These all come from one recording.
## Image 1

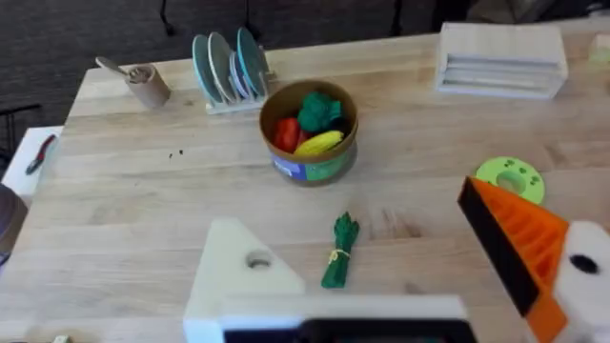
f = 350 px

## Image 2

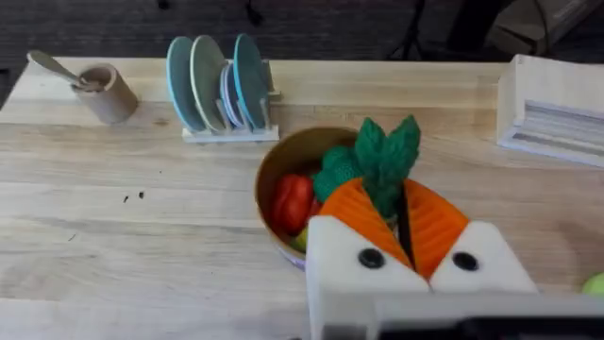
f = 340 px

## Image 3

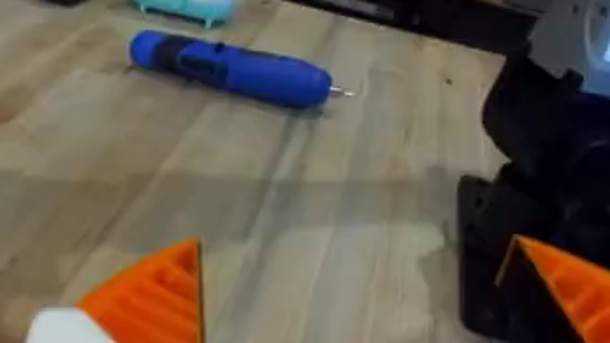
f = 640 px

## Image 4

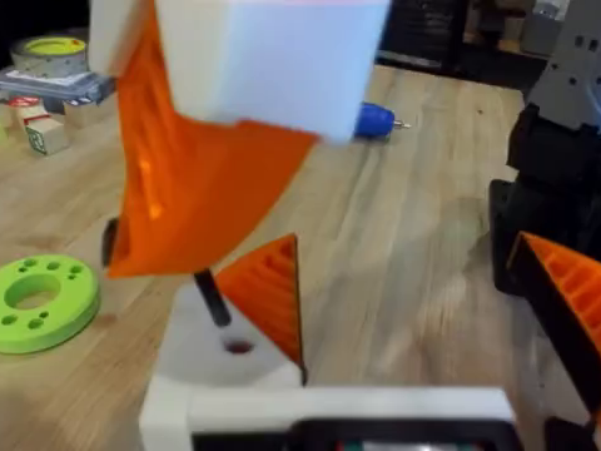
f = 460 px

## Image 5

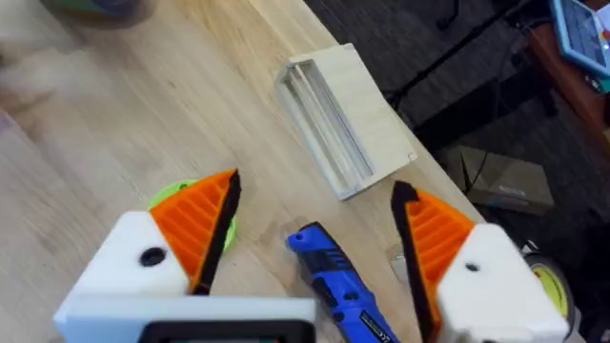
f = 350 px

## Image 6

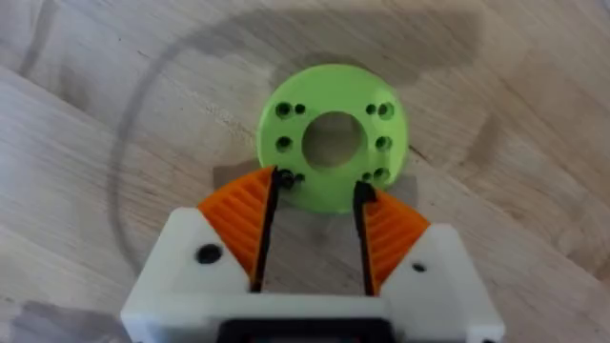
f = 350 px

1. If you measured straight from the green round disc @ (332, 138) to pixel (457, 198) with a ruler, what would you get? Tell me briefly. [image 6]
Just about 98 mm.
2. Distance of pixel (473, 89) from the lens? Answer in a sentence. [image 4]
It's 849 mm away.
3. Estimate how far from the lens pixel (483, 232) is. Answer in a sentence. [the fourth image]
The camera is 489 mm from pixel (483, 232).
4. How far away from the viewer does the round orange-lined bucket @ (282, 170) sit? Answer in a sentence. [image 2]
The camera is 370 mm from the round orange-lined bucket @ (282, 170).
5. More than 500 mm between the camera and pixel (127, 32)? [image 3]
Yes
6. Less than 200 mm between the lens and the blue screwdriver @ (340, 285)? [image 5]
No
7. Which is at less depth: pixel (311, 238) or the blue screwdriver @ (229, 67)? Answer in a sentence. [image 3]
Pretty sure it's pixel (311, 238).
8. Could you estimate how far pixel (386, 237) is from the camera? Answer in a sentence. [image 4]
It's about 466 mm away.
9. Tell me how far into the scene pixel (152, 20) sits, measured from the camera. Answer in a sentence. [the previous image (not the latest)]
The depth is 426 mm.
